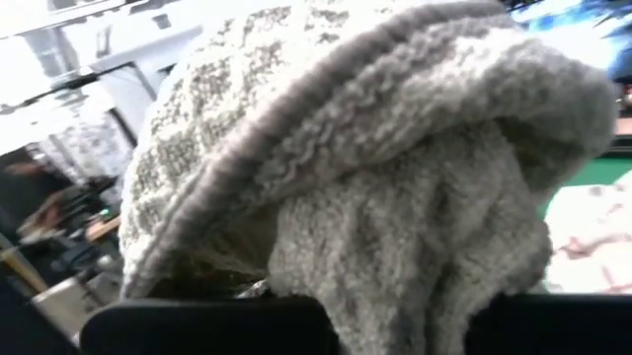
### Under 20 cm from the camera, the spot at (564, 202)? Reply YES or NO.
NO

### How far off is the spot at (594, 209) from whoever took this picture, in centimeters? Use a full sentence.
The z-distance from the camera to the spot at (594, 209) is 45.6 cm.

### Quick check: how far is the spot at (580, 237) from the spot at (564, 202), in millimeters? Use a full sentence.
The actual distance between the spot at (580, 237) and the spot at (564, 202) is close to 72 mm.

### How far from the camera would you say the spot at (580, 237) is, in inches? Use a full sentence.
From the lens, the spot at (580, 237) is about 16.7 in away.

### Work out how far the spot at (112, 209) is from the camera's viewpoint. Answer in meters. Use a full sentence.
The range from the camera to the spot at (112, 209) is 2.634 m.

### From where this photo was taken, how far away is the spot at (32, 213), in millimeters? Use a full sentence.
Along the camera's viewing axis, the spot at (32, 213) is 2341 mm out.

